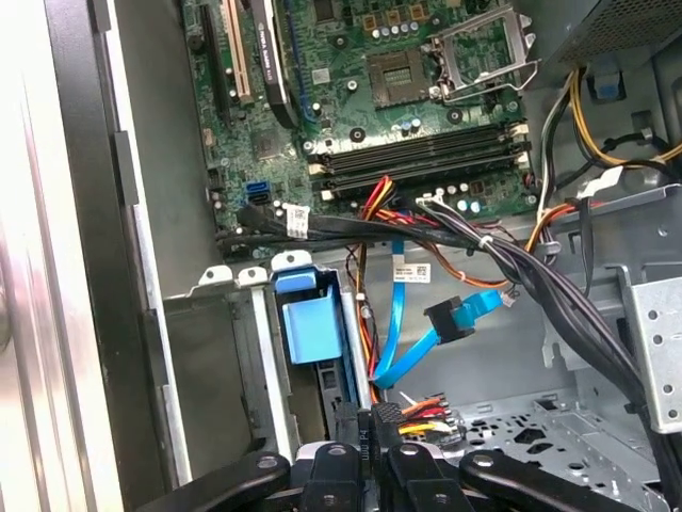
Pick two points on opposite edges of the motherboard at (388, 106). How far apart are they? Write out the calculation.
Real size ≈ 24.6 cm
Endpoints: (199, 115), (520, 100)
Size in pixels = √((520 − 199)² + (115 − 100)²) = 321 px
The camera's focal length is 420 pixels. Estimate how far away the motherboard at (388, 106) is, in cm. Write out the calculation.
Distance from the camera = focal length × real size ÷ size in pixels = 420 × 24.6 ÷ 321 = 32.2 cm
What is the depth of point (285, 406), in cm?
18.5
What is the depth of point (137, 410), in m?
0.17
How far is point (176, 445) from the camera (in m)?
0.17
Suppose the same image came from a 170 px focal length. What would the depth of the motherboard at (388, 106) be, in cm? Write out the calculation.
Distance from the camera = focal length × real size ÷ size in pixels = 170 × 24.6 ÷ 321 = 13.0 cm
